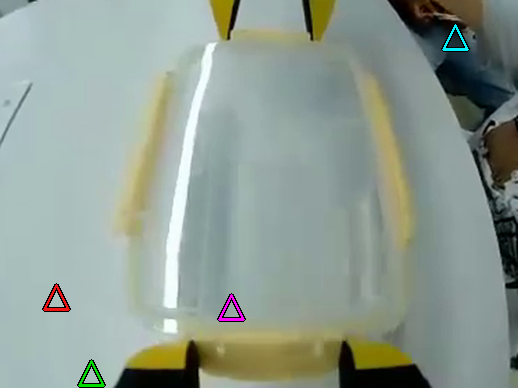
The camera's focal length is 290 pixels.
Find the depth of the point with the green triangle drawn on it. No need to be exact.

16 centimeters.

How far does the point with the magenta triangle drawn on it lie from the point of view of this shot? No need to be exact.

18 centimeters.

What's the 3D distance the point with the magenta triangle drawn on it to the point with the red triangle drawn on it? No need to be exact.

15 centimeters.

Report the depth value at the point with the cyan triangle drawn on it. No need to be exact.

69 centimeters.

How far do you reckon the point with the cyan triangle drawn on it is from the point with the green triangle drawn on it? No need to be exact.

113 centimeters.

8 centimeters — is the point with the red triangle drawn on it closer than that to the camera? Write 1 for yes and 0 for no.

0

